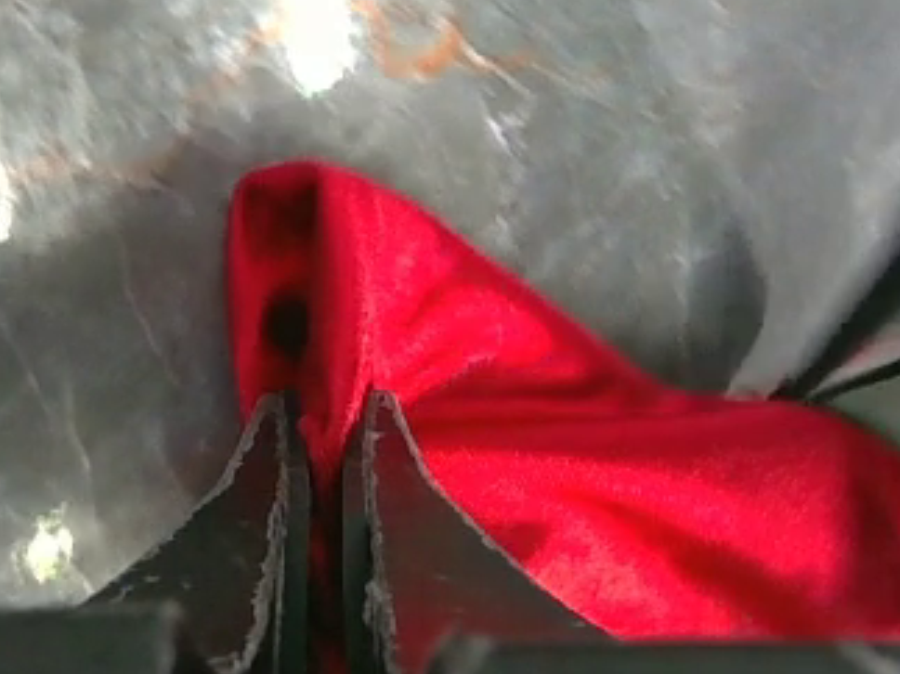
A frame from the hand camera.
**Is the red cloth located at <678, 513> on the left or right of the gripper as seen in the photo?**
right

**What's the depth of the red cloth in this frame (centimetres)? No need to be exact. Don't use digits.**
eighteen centimetres

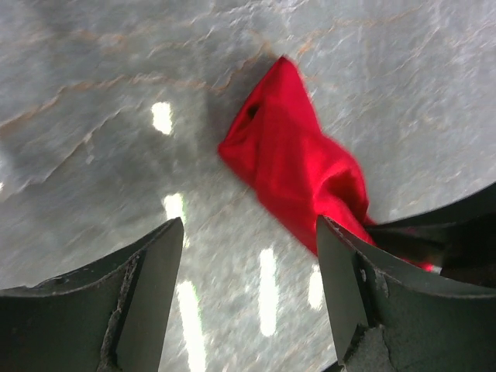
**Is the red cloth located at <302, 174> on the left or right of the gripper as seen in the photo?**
right

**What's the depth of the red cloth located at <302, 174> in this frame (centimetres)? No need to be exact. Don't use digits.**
sixteen centimetres

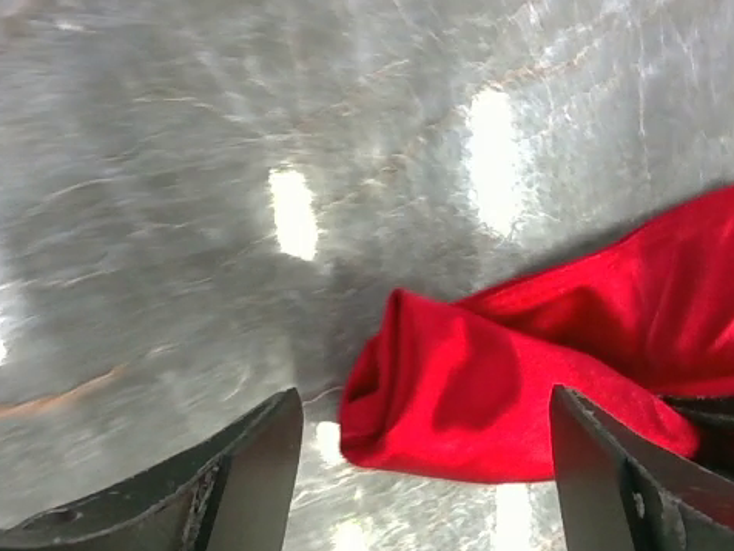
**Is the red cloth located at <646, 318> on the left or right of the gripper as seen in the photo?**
right

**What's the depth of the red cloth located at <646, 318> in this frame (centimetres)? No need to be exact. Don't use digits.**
twenty-four centimetres

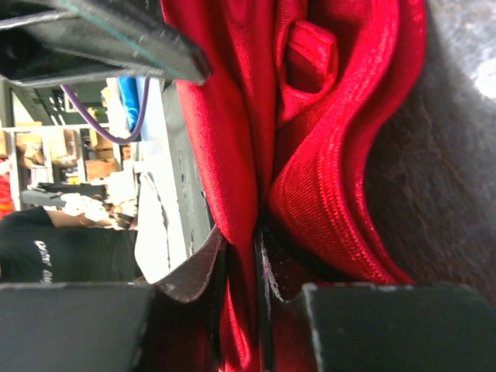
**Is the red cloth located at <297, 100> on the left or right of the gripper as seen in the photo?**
right

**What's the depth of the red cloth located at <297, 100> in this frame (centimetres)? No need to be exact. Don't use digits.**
ten centimetres

